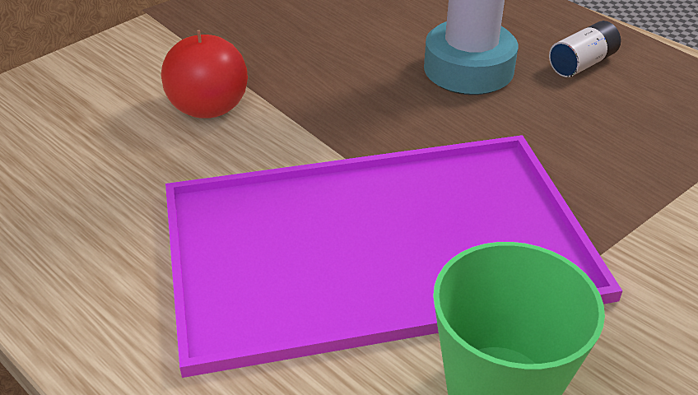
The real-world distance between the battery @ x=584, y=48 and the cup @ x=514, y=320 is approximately 32.7 cm.
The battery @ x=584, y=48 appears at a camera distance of 71.1 cm.
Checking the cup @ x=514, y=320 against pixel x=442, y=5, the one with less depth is the cup @ x=514, y=320.
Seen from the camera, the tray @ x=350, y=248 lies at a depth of 55.8 cm.
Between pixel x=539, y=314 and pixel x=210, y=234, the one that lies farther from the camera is pixel x=210, y=234.
